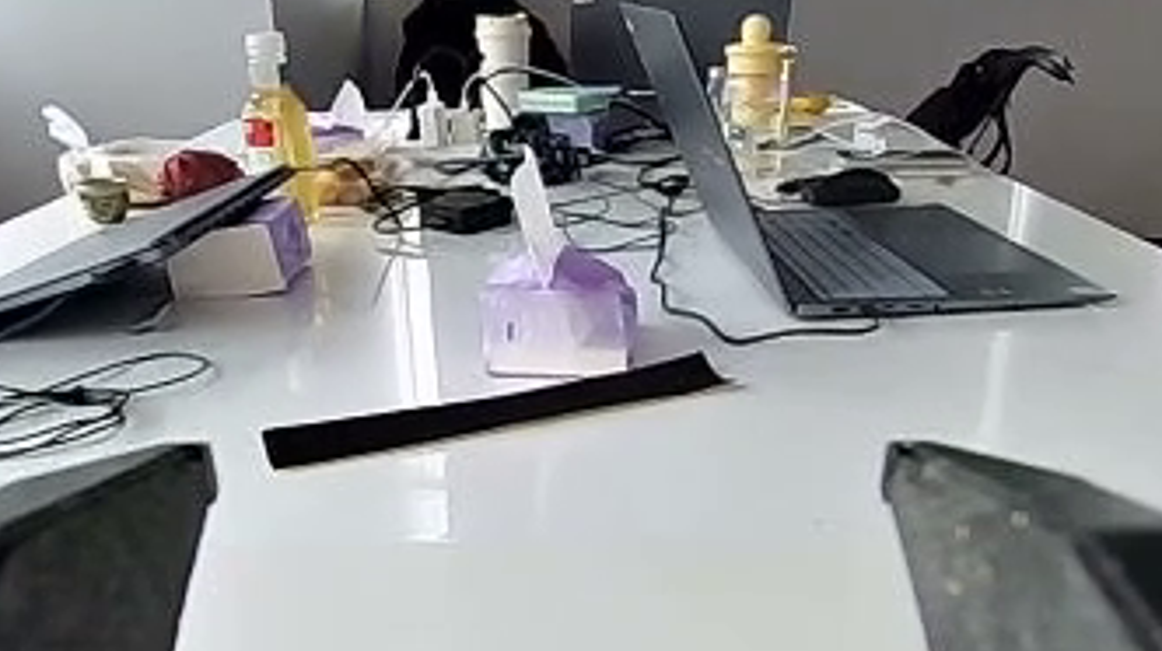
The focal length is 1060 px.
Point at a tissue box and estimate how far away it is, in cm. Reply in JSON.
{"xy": [568, 327], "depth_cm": 67.6}
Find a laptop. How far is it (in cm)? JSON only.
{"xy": [904, 257], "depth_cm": 88.2}
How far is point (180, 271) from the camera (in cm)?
86.4
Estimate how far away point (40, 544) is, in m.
0.074
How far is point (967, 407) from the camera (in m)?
0.616
